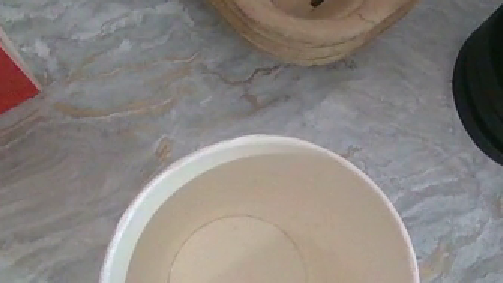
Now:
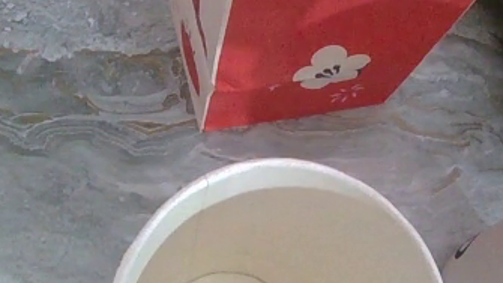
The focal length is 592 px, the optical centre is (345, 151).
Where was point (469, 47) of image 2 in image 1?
out of view
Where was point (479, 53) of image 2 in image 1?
out of view
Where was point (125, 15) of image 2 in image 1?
out of view
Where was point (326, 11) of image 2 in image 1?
out of view
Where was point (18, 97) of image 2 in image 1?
out of view
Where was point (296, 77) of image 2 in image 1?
out of view
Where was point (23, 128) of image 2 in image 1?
out of view
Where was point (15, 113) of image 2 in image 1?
out of view
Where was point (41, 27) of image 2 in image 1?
out of view
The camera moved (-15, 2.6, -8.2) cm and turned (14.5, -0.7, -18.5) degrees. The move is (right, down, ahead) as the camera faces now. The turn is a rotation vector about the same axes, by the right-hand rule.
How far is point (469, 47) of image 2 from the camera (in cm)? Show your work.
Match in image 1: out of view, so can't triangulate
Depth ≈ 38.3 cm
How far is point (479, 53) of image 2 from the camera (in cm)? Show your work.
Match in image 1: out of view, so can't triangulate
Depth ≈ 38.5 cm
